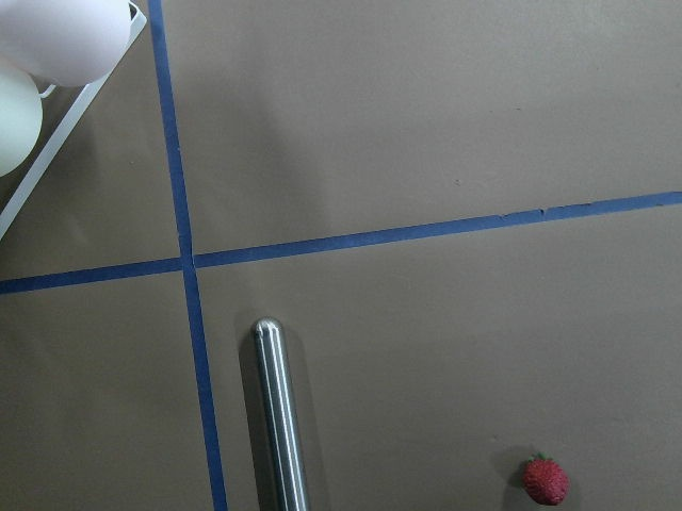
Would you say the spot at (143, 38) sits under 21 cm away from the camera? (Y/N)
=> N
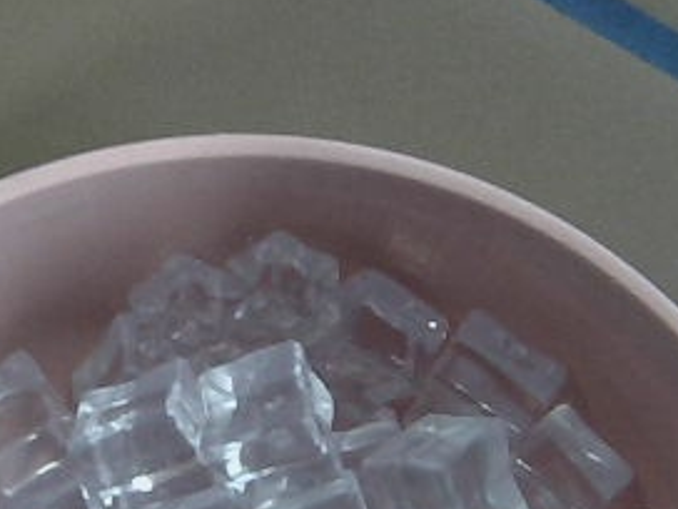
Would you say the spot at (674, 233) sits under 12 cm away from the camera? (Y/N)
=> N
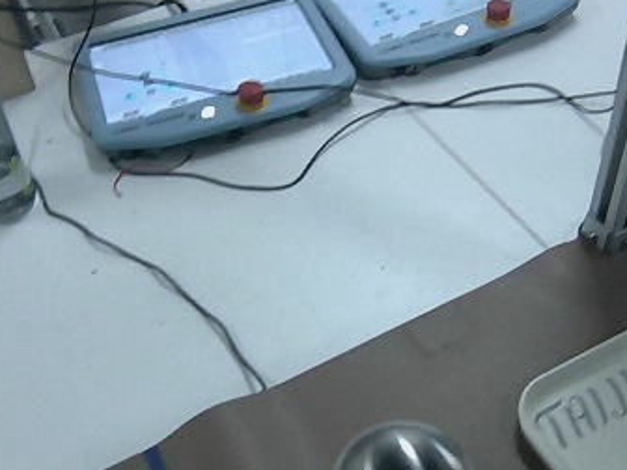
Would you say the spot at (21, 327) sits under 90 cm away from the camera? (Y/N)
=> Y
